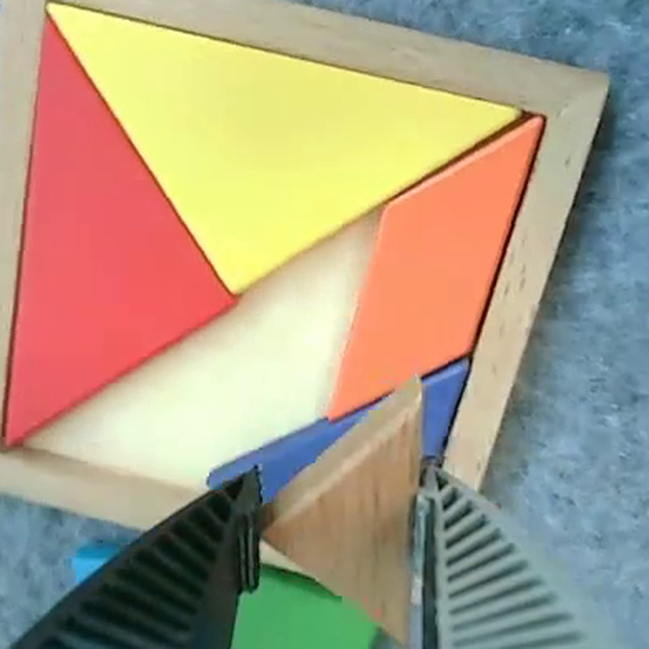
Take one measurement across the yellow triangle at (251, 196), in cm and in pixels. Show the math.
Physical size: about 4.8 cm
Edge pixels: (230, 290), (284, 55)
Size in the image = sqrt((284 - 230)^2 + (290 - 55)^2) = 241 px
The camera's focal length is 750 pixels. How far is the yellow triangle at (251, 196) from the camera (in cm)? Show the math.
Depth = focal length * physical size / size in the image = 750 * 4.8 / 241 = 14.9 cm
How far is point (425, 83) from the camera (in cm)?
14.4
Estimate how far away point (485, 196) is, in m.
0.147
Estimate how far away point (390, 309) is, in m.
0.156
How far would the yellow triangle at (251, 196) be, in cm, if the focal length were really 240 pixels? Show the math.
Depth = focal length * physical size / size in the image = 240 * 4.8 / 241 = 4.8 cm
